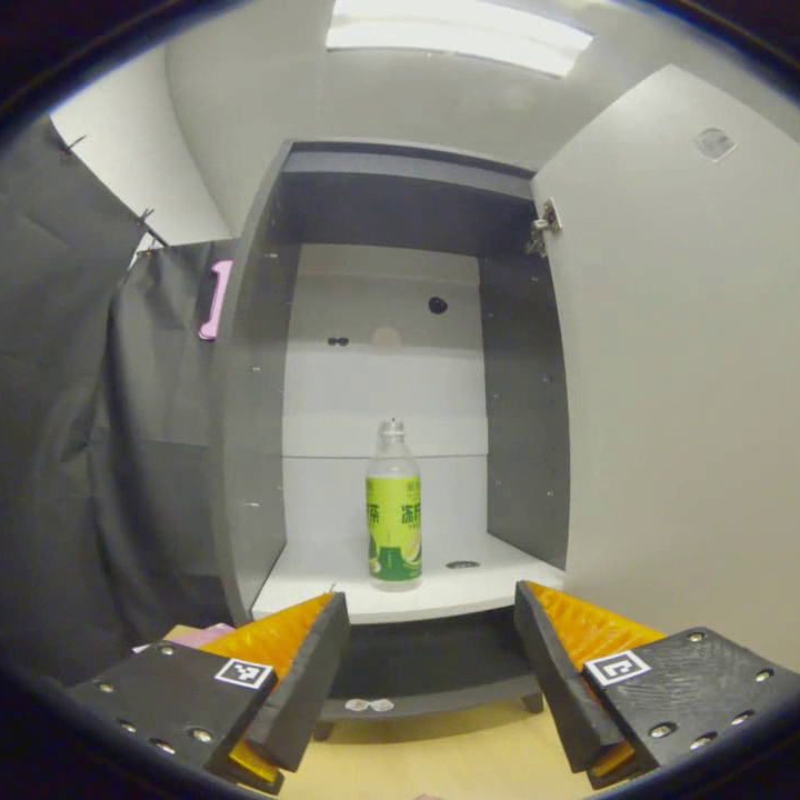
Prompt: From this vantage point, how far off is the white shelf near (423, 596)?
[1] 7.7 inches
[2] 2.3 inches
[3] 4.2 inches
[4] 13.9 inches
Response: 4

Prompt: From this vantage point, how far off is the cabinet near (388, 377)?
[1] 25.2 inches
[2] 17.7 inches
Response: 1

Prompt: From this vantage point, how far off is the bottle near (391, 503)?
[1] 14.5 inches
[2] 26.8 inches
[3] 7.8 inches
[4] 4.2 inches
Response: 1

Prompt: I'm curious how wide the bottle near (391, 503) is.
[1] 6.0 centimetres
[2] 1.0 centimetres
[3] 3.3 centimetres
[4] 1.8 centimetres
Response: 1

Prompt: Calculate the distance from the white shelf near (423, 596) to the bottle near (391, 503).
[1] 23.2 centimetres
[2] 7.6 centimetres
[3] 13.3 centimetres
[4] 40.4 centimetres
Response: 3

